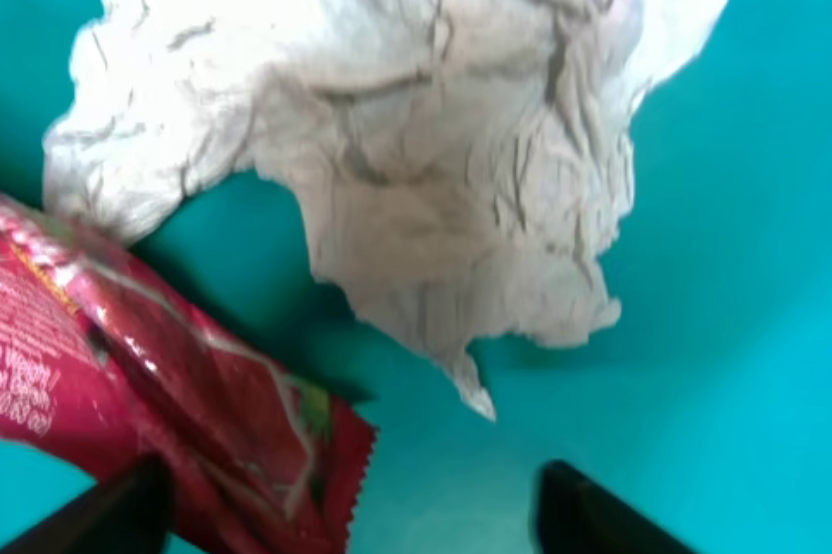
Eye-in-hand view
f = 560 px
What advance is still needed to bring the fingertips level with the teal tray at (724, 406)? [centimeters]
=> 2.3 centimetres
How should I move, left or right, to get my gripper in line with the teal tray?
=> Right
